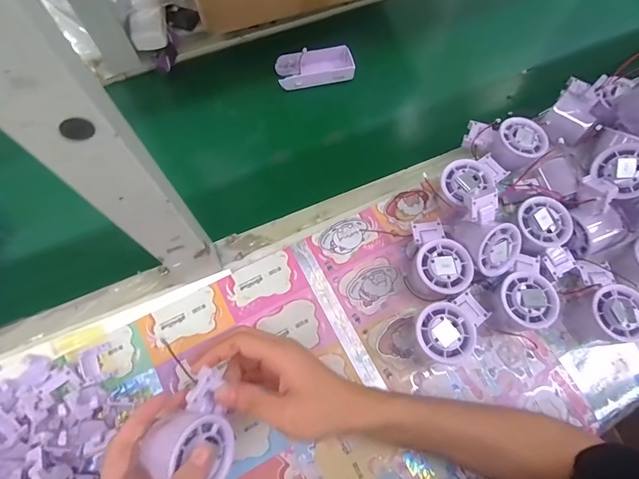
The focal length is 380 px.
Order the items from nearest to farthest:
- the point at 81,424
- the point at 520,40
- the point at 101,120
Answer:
the point at 101,120 → the point at 81,424 → the point at 520,40

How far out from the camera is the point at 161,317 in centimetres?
40.7

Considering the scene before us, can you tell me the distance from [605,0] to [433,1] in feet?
1.789

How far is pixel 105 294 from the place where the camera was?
429 mm

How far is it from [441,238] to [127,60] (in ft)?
1.589

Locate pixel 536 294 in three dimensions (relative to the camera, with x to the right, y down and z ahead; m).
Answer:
(0.220, 0.056, 0.385)

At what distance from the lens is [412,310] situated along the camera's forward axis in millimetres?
429

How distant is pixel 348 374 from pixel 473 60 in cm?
134.6

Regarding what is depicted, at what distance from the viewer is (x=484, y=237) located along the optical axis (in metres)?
0.390

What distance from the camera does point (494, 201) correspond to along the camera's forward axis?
0.399m

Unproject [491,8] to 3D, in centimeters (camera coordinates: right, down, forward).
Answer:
(53.2, -71.7, 117.8)

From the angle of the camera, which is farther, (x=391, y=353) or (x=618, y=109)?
(x=618, y=109)

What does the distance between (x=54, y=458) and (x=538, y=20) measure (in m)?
1.413

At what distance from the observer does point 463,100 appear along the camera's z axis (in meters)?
1.520

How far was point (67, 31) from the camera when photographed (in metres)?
0.556

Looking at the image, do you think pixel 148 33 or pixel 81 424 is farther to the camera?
pixel 148 33

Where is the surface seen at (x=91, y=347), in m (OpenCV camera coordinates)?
(-0.234, 0.111, 0.392)

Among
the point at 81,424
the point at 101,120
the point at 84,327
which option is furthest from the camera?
the point at 84,327

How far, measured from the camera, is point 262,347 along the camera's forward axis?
306mm

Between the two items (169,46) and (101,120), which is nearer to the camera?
(101,120)

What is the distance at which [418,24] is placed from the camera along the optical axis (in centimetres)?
138.3

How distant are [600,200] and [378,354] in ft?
0.926

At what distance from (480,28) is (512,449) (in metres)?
1.324
